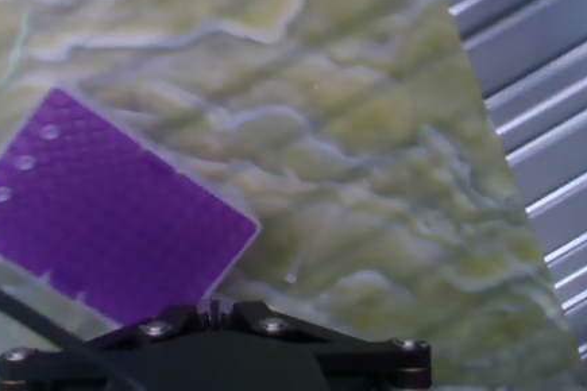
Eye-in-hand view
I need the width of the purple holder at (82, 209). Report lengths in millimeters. 81 millimetres
